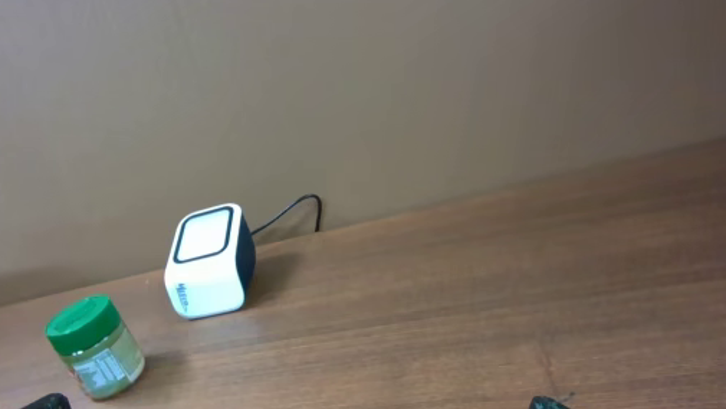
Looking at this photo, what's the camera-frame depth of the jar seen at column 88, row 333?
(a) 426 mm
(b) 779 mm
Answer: (a)
